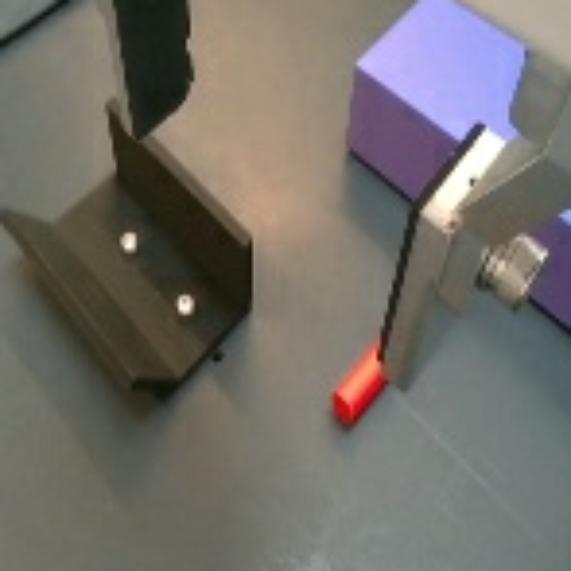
the point at 60,518 vs the point at 246,343 farther - the point at 246,343
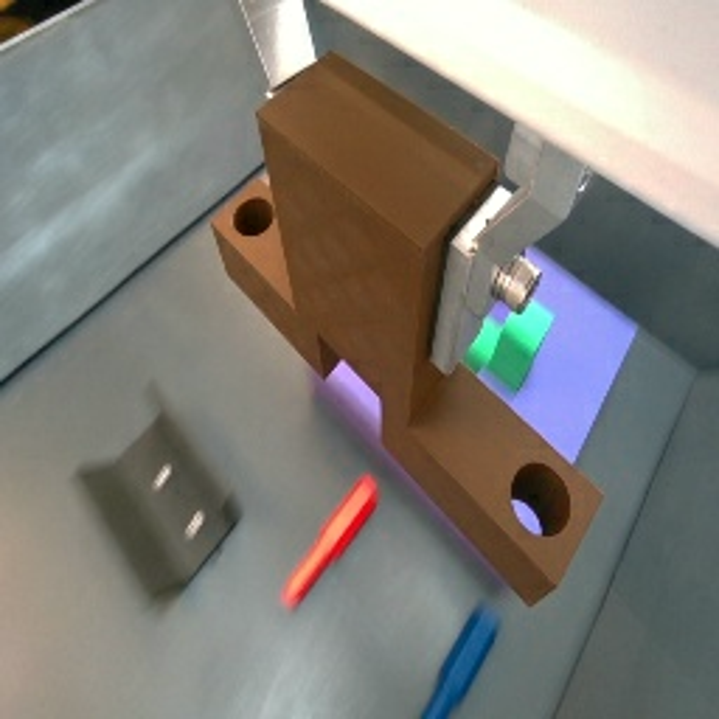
the point at 155,504 vs the point at 164,91 farther - the point at 164,91
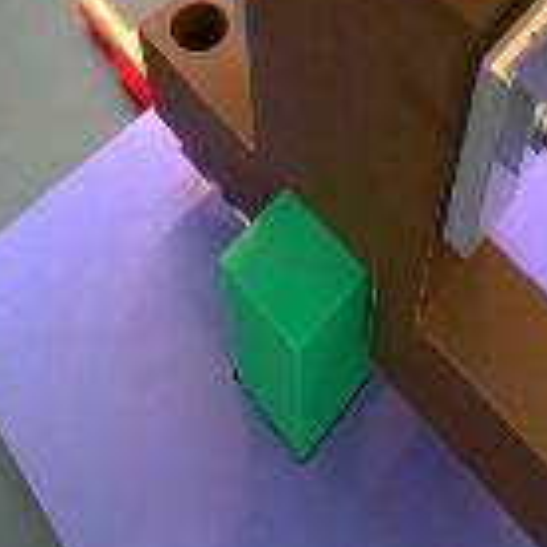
the point at 529,545 vs the point at 17,140 farther - the point at 17,140
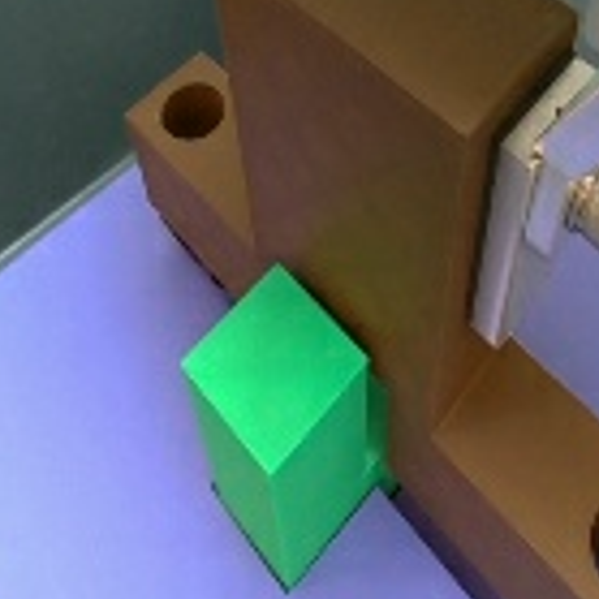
the point at 66,170 vs the point at 351,174 farther - the point at 66,170
